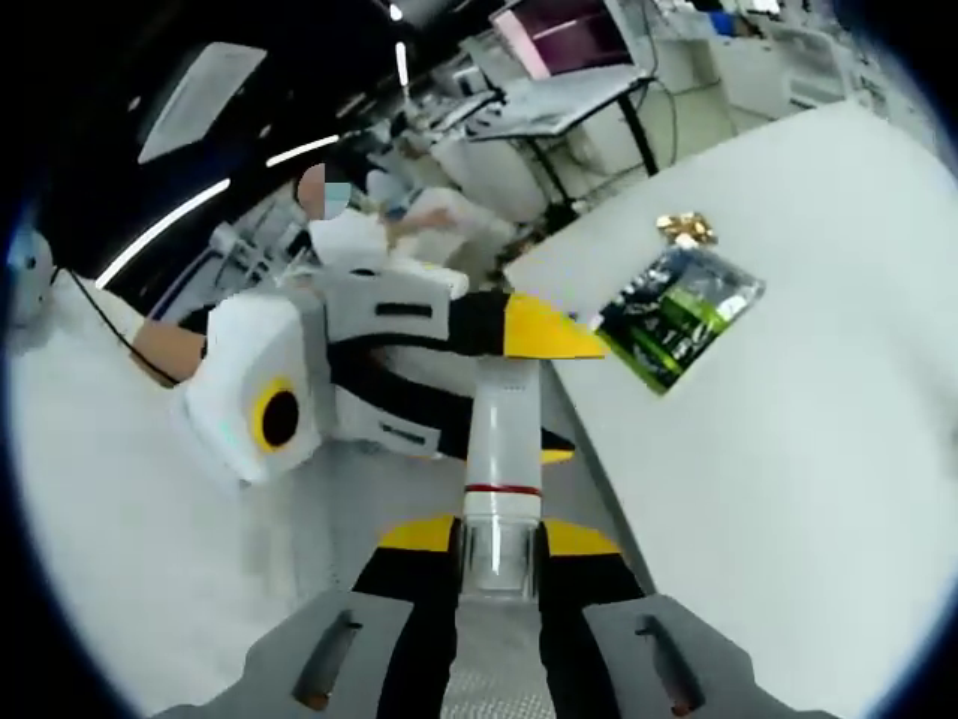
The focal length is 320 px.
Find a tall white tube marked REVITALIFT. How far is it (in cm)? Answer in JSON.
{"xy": [503, 468], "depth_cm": 11.1}
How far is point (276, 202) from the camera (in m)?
3.109
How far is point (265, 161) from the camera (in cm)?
261.2
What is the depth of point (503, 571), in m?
0.092
